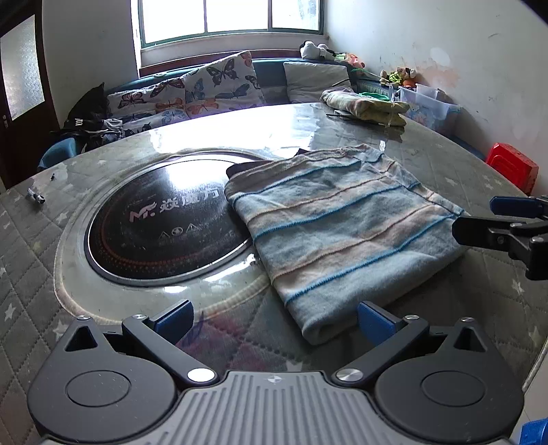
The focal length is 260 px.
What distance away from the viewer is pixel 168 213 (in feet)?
0.906

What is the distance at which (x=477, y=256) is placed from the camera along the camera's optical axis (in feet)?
0.708

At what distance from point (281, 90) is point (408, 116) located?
106.2 centimetres

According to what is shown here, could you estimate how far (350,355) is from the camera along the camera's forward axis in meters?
0.156

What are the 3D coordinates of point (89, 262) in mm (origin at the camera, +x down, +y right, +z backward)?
(23, -201, -220)

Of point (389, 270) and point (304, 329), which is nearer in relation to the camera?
point (304, 329)

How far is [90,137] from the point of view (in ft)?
3.724

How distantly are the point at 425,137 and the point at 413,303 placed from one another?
1.567 ft

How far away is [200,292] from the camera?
0.197 metres

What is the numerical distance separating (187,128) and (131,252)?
1.211 ft

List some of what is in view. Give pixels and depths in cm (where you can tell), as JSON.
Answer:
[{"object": "blue-and-beige striped towel", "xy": [343, 222], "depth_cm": 22.3}, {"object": "red stool", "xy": [511, 165]}, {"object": "small pen", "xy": [36, 196]}, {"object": "dark hob plate", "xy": [160, 219], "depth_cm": 27.0}, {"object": "table", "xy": [480, 164], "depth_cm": 40.3}]

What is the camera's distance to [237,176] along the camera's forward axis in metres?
0.282

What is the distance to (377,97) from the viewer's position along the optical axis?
1729 mm

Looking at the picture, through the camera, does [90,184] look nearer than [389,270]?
No

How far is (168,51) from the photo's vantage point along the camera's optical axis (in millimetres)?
1849

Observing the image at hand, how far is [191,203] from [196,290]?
0.130 m

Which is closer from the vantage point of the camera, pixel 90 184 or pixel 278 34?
pixel 90 184

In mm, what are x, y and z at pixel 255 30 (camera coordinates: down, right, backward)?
(-2365, -229, -2124)
